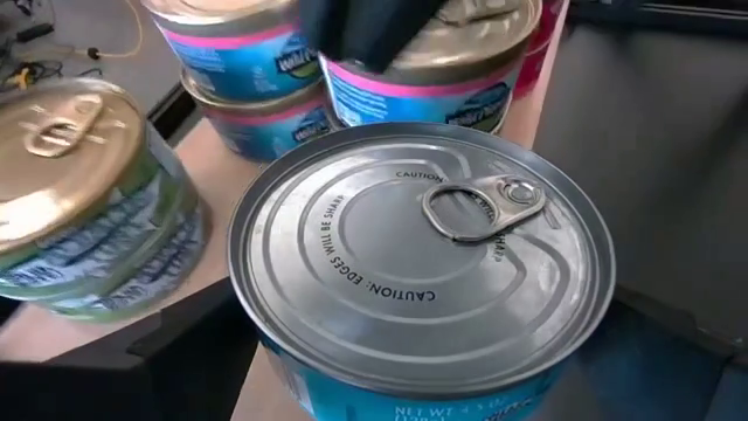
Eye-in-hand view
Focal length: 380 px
gripper pushed 0.06 m where it points... still short of the blue-labelled tin at (263, 128)?
Yes.
Work out how much the end effector should move sideways and vertically to point at the blue-labelled tin at (263, 128). Answer in m. Just the number. Count right and up as positive.
(-0.070, +0.030)
